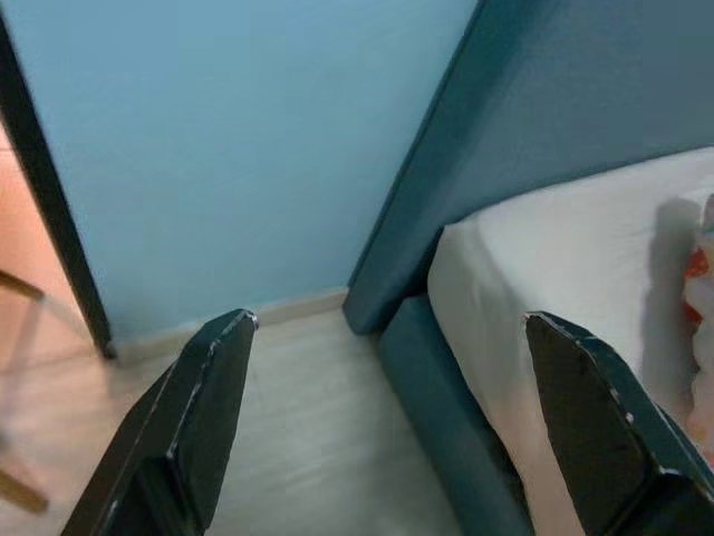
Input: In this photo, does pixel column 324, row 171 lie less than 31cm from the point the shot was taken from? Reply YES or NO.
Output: NO.
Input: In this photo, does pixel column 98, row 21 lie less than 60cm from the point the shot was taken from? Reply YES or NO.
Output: YES.
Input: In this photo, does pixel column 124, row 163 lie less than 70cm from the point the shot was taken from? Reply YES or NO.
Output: YES.
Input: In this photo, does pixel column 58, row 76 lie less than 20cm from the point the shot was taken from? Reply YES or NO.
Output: NO.
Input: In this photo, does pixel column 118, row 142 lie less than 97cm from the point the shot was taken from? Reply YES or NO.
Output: YES.
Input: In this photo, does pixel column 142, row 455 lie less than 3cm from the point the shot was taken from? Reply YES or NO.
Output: NO.
